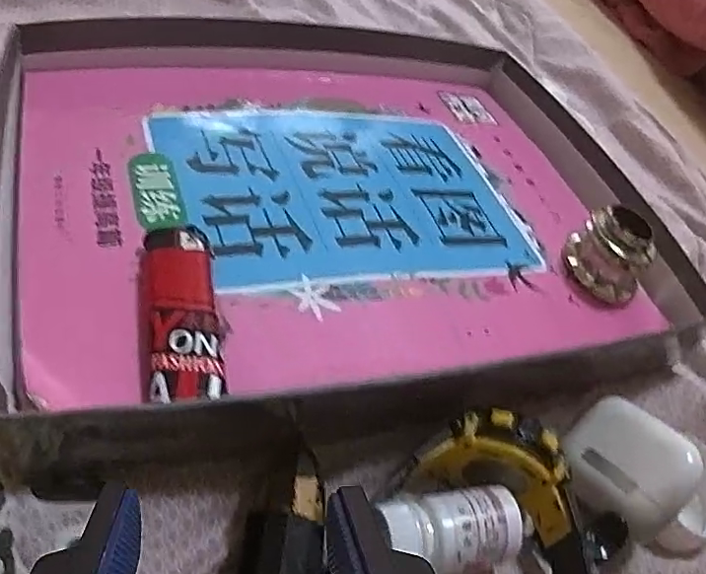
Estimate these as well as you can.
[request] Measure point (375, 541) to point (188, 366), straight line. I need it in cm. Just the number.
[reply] 9.5
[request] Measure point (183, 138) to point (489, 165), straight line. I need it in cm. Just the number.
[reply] 16.4
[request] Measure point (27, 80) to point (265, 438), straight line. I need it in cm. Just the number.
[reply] 22.2
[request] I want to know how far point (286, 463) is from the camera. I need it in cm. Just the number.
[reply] 17.2
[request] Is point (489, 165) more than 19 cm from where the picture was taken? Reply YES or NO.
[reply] YES
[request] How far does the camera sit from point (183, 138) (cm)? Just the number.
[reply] 26.5
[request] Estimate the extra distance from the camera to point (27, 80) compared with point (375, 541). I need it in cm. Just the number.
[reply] 16.8
